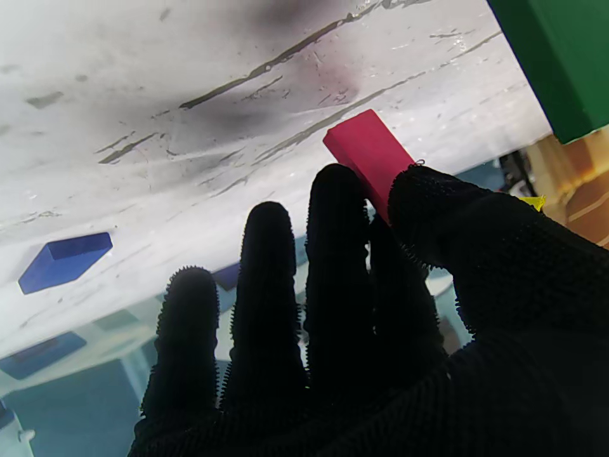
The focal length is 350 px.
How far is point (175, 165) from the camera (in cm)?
9.9
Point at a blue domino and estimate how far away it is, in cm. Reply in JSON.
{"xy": [65, 262], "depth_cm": 12.2}
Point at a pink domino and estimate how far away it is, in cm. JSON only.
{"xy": [369, 149], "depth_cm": 11.5}
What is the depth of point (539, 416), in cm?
4.3
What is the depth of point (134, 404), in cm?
47.8
